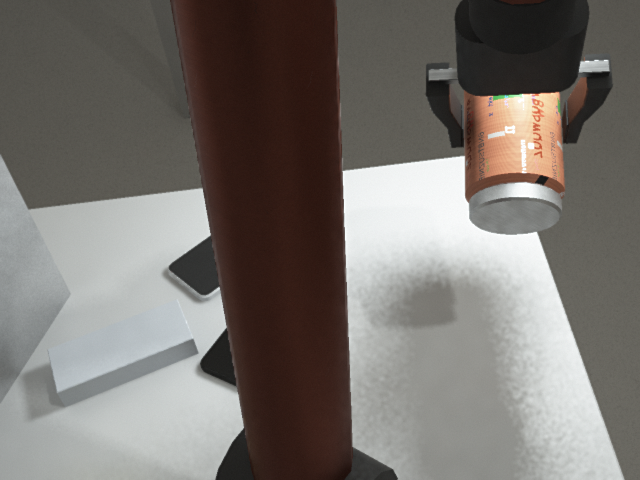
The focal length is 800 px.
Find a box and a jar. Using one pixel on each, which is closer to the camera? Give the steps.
Box: pixel (121, 353), depth: about 74.4 cm
Jar: pixel (513, 162), depth: about 58.6 cm
Depths: 58.6 < 74.4
Answer: jar
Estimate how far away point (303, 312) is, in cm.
38.3
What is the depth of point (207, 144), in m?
0.334
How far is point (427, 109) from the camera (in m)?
2.274
